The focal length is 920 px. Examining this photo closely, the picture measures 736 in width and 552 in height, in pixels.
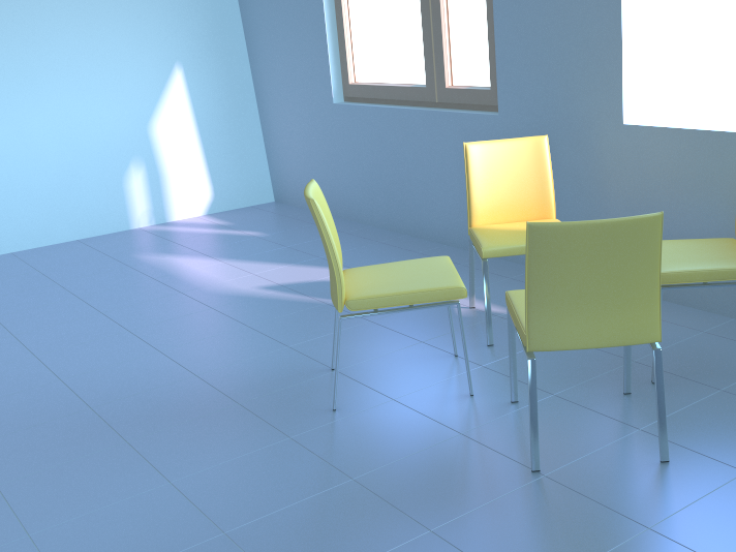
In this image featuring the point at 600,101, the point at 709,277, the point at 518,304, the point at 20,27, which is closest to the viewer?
the point at 518,304

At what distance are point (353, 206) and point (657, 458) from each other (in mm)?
3340

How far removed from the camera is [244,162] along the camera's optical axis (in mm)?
6280

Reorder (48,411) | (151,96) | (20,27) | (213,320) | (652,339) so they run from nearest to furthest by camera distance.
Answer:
(652,339), (48,411), (213,320), (20,27), (151,96)

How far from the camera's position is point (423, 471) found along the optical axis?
2543mm

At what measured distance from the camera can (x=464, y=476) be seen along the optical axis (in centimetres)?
250

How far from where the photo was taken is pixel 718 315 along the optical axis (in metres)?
3.49

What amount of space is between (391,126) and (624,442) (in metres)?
2.84

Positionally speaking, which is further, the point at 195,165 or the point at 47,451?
the point at 195,165

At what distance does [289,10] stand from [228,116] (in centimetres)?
90

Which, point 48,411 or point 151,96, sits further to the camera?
point 151,96

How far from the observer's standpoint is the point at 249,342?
369cm

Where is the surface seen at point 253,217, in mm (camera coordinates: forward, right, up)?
(5966, -737, 378)

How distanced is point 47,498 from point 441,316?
1.73m

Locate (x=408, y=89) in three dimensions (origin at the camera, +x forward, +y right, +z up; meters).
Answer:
(4.92, 0.22, 1.00)

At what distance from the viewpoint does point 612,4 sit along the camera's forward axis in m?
3.58

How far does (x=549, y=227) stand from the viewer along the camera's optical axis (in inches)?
89.4

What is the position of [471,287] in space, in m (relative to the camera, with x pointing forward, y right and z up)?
(3.80, 0.43, -0.05)

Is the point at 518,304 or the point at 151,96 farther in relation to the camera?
the point at 151,96

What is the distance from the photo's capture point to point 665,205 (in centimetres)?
359

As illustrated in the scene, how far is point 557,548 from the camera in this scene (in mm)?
2133

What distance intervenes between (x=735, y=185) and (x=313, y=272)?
209 cm

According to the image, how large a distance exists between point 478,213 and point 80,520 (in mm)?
1909
